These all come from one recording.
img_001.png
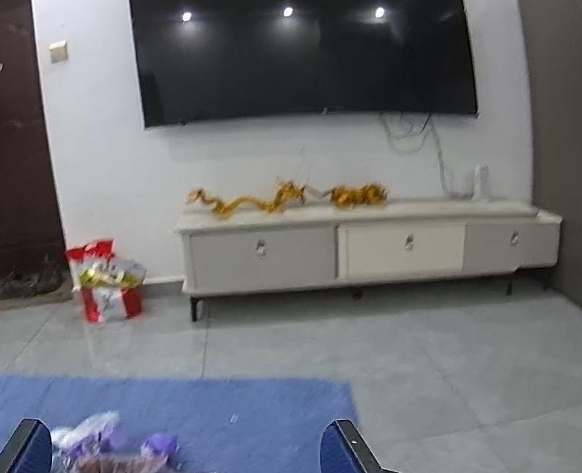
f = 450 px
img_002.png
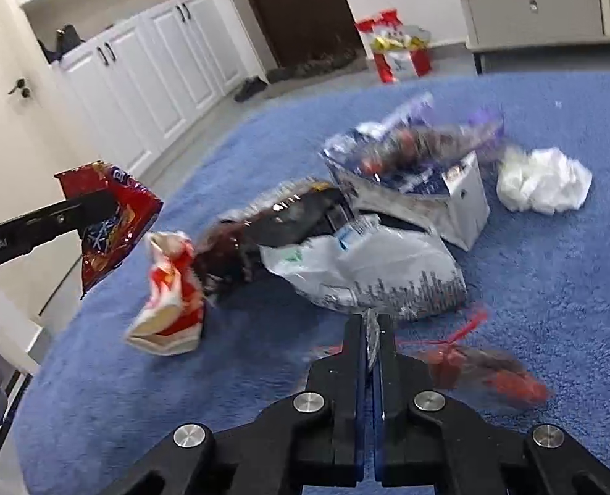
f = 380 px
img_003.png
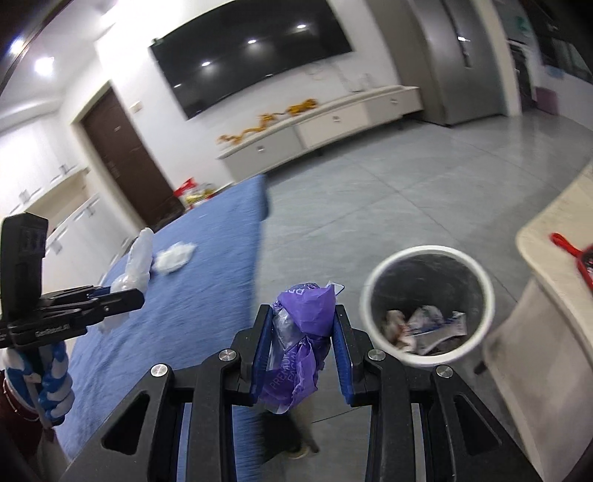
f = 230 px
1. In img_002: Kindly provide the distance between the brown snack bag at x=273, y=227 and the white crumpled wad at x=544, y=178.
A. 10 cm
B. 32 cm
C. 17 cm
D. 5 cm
C.
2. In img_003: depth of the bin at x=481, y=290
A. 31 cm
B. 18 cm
A.
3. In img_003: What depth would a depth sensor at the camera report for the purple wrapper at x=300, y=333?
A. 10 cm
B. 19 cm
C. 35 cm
A.
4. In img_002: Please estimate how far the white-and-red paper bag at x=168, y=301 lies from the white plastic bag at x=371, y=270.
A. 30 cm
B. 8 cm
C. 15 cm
C.
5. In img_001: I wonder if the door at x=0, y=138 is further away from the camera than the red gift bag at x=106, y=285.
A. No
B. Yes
B.
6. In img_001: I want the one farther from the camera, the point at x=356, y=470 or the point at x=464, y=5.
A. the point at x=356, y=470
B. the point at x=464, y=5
B.
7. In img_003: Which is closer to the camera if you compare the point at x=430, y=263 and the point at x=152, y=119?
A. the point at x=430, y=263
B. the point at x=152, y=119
A.
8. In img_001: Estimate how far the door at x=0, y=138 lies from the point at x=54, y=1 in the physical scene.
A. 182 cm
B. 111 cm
B.
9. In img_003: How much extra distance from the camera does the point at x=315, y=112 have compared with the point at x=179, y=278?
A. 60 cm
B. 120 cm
B.
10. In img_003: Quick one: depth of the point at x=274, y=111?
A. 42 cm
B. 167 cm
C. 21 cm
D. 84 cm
B.
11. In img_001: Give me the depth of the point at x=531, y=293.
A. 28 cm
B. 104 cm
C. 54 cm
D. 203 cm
D.
